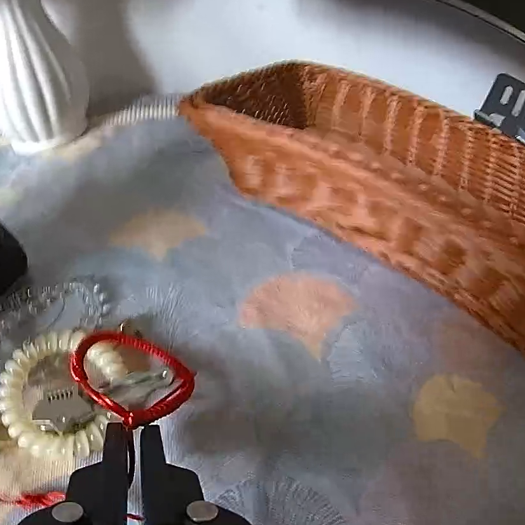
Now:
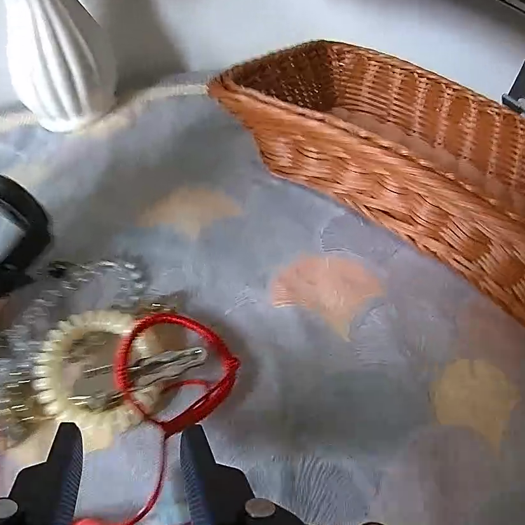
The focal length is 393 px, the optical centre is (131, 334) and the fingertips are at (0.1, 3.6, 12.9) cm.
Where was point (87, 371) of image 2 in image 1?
[48, 394]
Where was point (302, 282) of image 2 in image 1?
[272, 302]
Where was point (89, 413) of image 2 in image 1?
[52, 436]
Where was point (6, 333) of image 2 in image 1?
out of view
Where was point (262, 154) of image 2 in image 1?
[231, 175]
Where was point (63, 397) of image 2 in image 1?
[25, 420]
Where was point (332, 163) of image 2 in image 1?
[303, 180]
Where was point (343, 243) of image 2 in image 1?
[315, 262]
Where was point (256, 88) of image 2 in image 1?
[225, 106]
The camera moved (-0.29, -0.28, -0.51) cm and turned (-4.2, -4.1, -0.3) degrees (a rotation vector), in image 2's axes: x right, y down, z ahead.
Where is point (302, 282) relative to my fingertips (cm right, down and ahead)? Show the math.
In image 1: (272, 302)
Lens distortion: too large to triangulate
Depth by eye ≈ 17.4 cm
Right of the camera ≈ 8.2 cm
Down from the camera ≈ -2.5 cm
Offset = (right, down, depth) - fingertips = (8.2, -2.5, 17.4) - (0.1, 3.6, 12.9) = (8.1, -6.1, 4.5) cm
Is that point where the fingertips would close? no
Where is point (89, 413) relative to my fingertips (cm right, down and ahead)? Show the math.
In image 1: (52, 436)
Lens distortion: small
With the camera's turn undone = (52, 436) rotated by (4.2, 4.1, 0.3) degrees = (81, 404)
Shift in y = 404 - 413 = -9 px, too small to triangulate
Depth by eye ≈ 15.0 cm
Right of the camera = (x - centre x) · depth / focal length = (89 - 131) · 15.0 / 393 = -1.6 cm
Down from the camera = (y - centre y) · depth / focal length = (413 - 334) · 15.0 / 393 = 3.0 cm
Offset = (right, down, depth) - fingertips = (-1.6, 3.0, 15.0) - (0.1, 3.6, 12.9) = (-1.7, -0.6, 2.1) cm
Is that point where the fingertips would close? no
